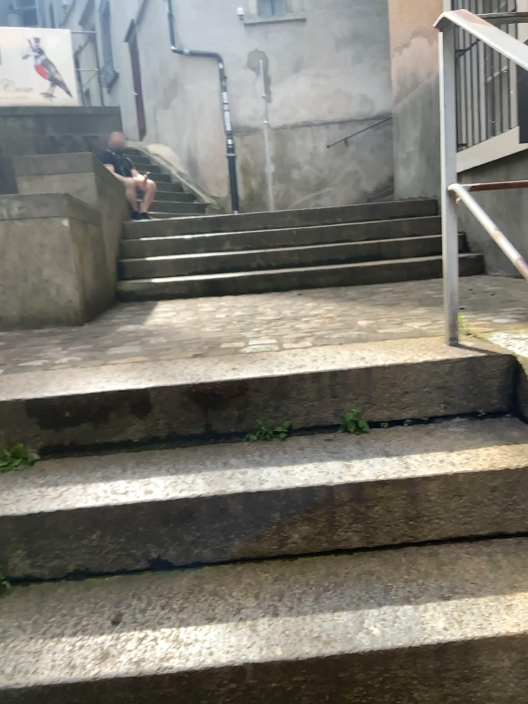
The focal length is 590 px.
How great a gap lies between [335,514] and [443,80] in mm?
1242

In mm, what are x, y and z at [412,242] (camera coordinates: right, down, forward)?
(1169, -799, 4613)

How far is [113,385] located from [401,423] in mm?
779

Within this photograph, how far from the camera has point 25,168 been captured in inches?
149

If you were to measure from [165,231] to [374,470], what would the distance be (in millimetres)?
3876

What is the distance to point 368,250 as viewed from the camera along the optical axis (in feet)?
15.1

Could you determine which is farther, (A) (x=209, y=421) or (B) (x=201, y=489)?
(A) (x=209, y=421)

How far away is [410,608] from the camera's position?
1106mm

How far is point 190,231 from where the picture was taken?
4.87 metres

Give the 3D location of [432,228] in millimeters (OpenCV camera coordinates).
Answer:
(1358, -932, 4746)

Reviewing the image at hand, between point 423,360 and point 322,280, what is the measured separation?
2.79 meters

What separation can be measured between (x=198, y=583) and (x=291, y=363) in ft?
2.05

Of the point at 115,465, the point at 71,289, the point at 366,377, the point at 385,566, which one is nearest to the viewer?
the point at 385,566

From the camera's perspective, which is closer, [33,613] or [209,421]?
[33,613]

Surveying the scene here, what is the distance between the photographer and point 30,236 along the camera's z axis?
9.61 feet

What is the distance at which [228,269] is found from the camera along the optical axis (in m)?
4.53

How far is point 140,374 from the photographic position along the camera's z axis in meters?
1.66

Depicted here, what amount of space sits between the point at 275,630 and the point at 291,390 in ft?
2.10

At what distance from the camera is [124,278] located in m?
4.39

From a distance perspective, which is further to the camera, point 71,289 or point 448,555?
point 71,289

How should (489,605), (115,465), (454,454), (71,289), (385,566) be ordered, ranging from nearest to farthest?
(489,605) → (385,566) → (454,454) → (115,465) → (71,289)

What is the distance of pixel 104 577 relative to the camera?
1279mm

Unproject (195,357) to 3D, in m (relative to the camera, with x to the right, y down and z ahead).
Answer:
(-0.21, 0.04, 1.83)
